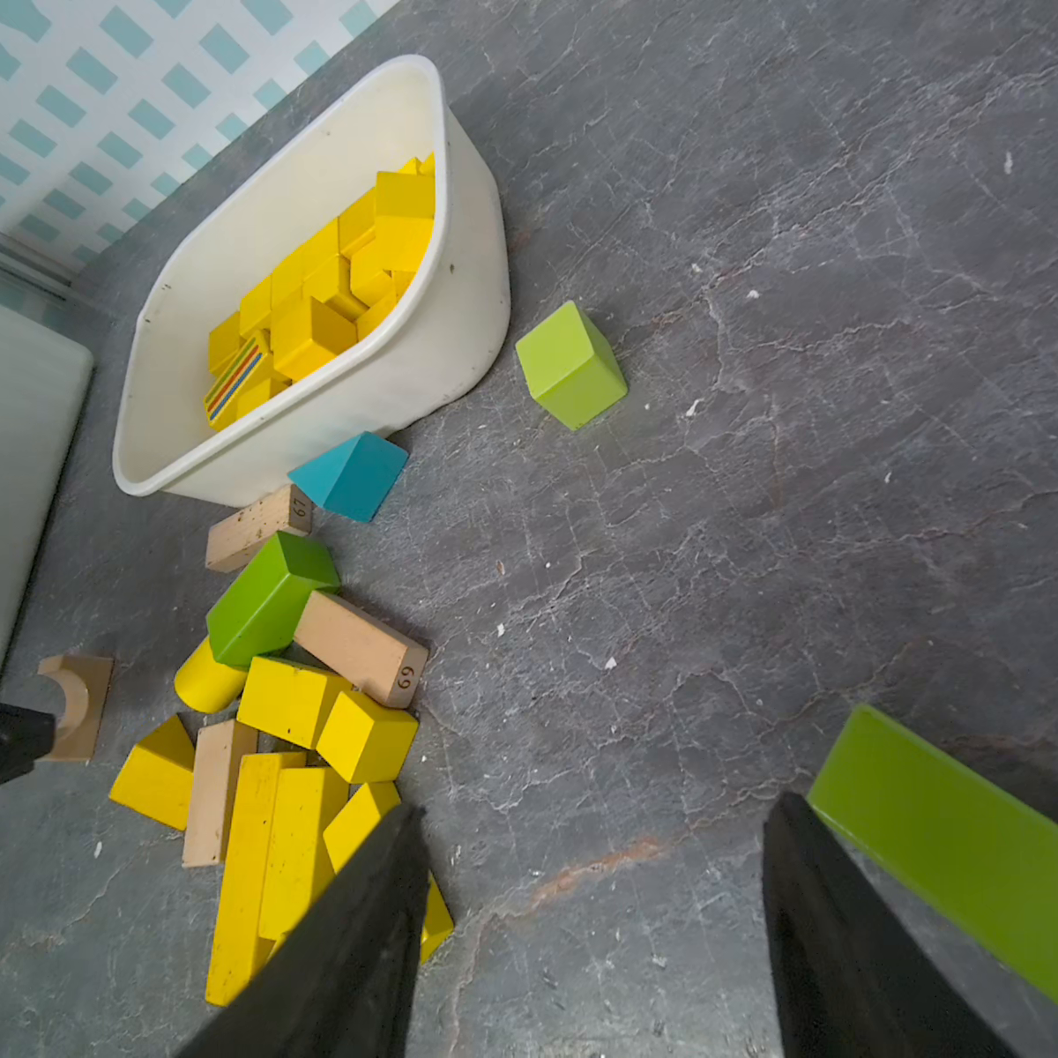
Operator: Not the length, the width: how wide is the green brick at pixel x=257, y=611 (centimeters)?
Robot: About 3.6 centimeters.
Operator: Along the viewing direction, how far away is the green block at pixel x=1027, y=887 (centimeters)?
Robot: The depth is 12.3 centimeters.
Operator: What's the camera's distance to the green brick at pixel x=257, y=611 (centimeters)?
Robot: Somewhere near 28.5 centimeters.
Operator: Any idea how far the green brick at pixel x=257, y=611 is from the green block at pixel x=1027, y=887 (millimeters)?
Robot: About 299 millimeters, straight-line.
